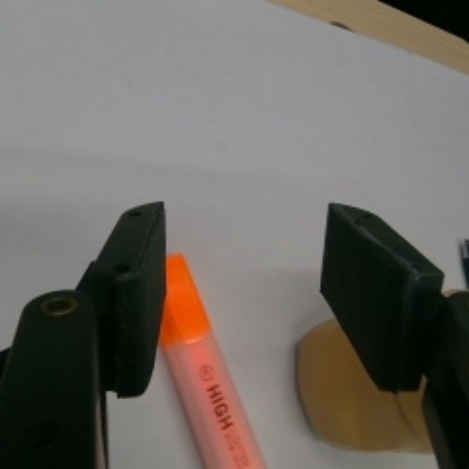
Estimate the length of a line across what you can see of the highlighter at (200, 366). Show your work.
Physical span ≈ 2.4 cm
Edges: (172, 378), (221, 359)
Span in pixels = sqrt((221 - 172)^2 + (378 - 359)^2) = 53 px
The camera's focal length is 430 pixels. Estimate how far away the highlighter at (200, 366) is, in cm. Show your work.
Depth = focal length * physical span / span in pixels = 430 * 2.4 / 53 = 19.5 cm
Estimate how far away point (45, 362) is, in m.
0.062
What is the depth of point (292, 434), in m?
0.214
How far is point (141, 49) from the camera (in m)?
0.258
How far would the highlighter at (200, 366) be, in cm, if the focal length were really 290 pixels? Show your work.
Depth = focal length * physical span / span in pixels = 290 * 2.4 / 53 = 13.1 cm
